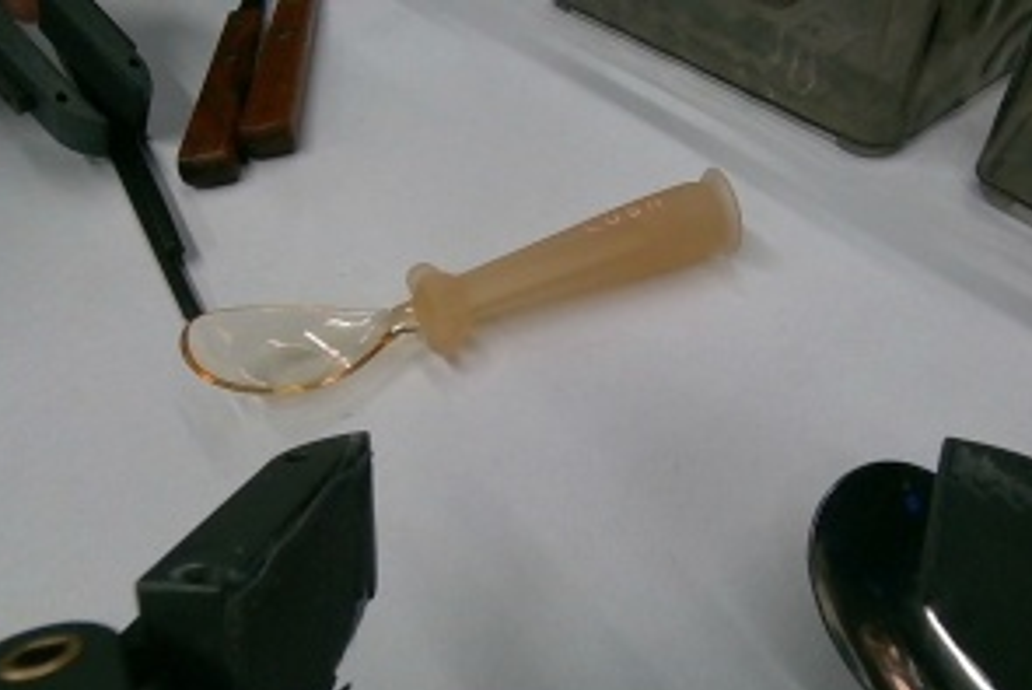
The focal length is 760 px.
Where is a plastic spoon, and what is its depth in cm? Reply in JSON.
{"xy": [257, 348], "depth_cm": 18.2}
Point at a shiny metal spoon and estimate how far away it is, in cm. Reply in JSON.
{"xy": [921, 677], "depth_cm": 10.9}
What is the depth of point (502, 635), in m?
0.135
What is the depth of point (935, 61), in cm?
19.4
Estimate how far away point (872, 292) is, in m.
0.178
